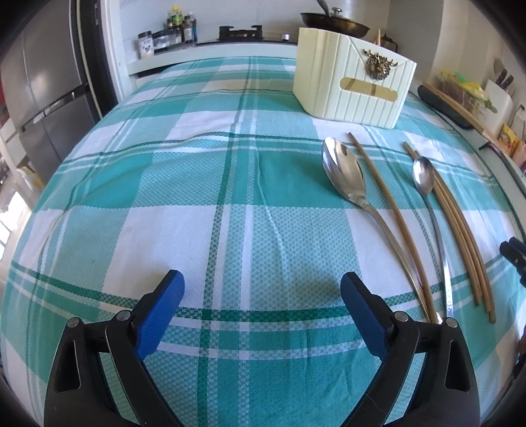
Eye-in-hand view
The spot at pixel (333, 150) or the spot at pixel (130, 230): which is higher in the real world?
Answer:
the spot at pixel (333, 150)
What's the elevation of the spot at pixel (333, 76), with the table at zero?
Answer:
6.4cm
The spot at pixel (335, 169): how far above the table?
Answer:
1.6cm
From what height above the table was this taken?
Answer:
11.6cm
